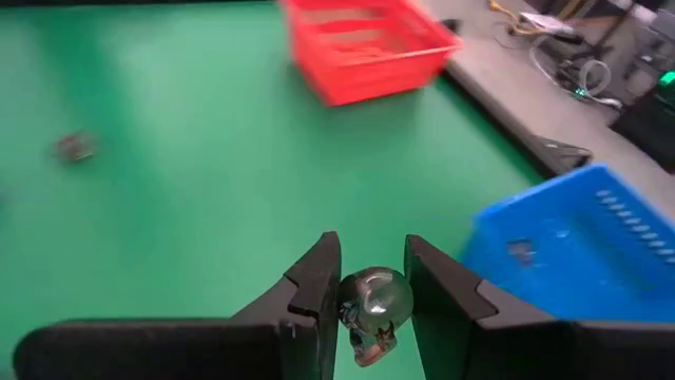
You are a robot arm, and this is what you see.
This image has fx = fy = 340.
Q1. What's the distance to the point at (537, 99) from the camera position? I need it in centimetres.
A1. 204.7 centimetres

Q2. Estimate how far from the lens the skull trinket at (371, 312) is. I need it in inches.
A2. 3.1 inches

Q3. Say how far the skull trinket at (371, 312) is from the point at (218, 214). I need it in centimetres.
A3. 18.0 centimetres

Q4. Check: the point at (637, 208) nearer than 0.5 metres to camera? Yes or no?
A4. yes

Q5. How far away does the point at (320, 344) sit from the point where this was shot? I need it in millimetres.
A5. 67 millimetres

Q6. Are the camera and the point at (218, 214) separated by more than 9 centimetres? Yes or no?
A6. yes

